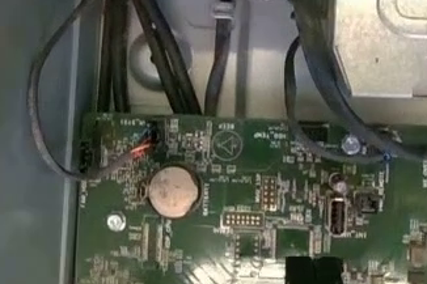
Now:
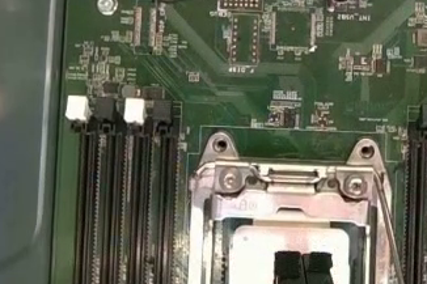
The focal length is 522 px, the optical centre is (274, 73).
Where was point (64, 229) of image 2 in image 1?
out of view
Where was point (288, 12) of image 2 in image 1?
[288, 229]
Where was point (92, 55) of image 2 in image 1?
[102, 269]
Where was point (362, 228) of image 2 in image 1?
out of view
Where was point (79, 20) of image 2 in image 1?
[89, 235]
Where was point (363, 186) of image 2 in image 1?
out of view
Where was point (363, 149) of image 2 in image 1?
out of view
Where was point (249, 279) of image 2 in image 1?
out of view
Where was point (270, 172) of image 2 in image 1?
out of view
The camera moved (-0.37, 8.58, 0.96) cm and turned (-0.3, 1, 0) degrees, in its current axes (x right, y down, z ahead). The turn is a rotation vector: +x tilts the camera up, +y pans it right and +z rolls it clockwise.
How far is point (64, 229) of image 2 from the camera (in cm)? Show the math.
Match in image 1: out of view, so can't triangulate
Depth by eye: about 19.5 cm
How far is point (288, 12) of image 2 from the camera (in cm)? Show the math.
Match in image 1: (288, 229)
Lens distortion: small
Corrected for the turn = (288, 229) rotated by (0.3, -1, 0) degrees = (279, 226)
Shift in y = 226 - 12 = 214 px
Pixels from centre = 226 - 73 = 153 px
Depth = (focal length * move down - pixels from centre * move ahead) / shift = (522 * 8.58 - 153 * 0.96) / 214 = (4478.76 - 146.88) / 214 = 4331.88 / 214 = 20.2 cm
